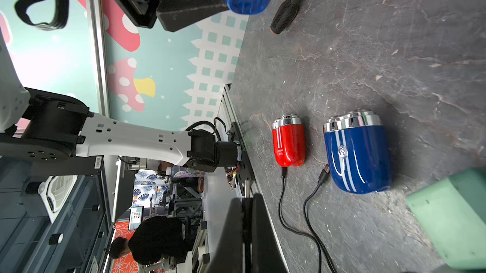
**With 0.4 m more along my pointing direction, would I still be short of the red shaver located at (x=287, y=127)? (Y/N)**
N.

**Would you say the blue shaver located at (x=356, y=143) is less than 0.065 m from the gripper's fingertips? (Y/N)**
N.

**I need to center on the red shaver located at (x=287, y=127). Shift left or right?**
right

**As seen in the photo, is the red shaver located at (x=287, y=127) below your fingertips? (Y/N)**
N.

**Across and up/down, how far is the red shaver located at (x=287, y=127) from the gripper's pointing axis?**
0.061 m to the right and 0.052 m down.

